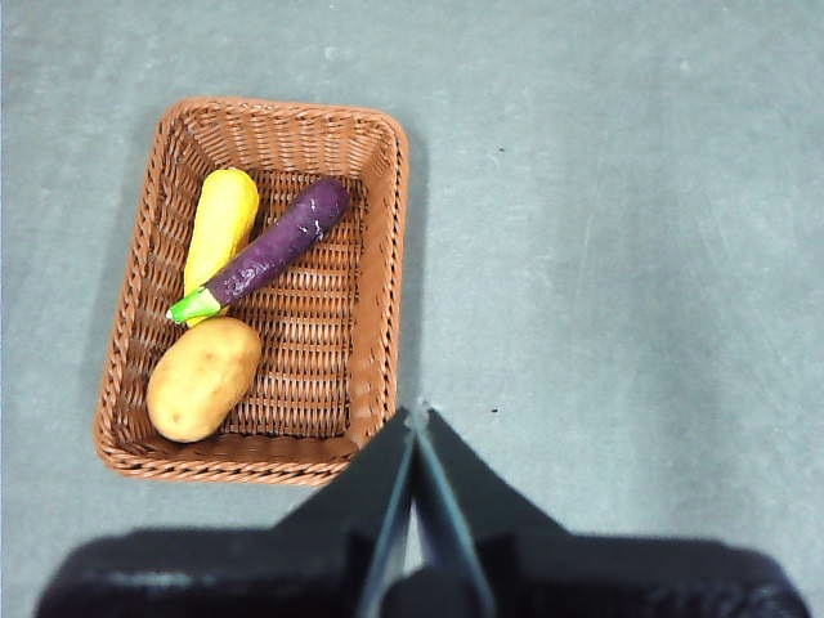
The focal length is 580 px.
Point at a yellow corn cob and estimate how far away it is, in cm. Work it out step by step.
Pixel: (227, 206)
Edge pixels: (195, 227), (246, 240)
Apparent size = √((246 − 195)² + (240 − 227)²) = 53 px
Real size ≈ 3.8 cm
Distance = focal length × real size ÷ apparent size = 580 × 3.8 ÷ 53 = 41.6 cm
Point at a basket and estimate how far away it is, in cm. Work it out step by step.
Pixel: (327, 321)
Edge pixels: (240, 480), (263, 100)
Apparent size = √((263 − 240)² + (480 − 100)²) = 381 px
Real size ≈ 29.1 cm
Distance = focal length × real size ÷ apparent size = 580 × 29.1 ÷ 381 = 44.3 cm
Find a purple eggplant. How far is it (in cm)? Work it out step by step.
Pixel: (322, 202)
Edge pixels: (195, 317), (343, 187)
Apparent size = √((343 − 195)² + (317 − 187)²) = 197 px
Real size ≈ 15.3 cm
Distance = focal length × real size ÷ apparent size = 580 × 15.3 ÷ 197 = 45.0 cm
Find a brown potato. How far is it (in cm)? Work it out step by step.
Pixel: (204, 374)
Edge pixels: (159, 430), (244, 325)
Apparent size = √((244 − 159)² + (430 − 325)²) = 135 px
Real size ≈ 8.8 cm
Distance = focal length × real size ÷ apparent size = 580 × 8.8 ÷ 135 = 37.8 cm
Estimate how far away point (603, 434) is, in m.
0.475
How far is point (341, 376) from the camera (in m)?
0.460
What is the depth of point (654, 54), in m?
0.606
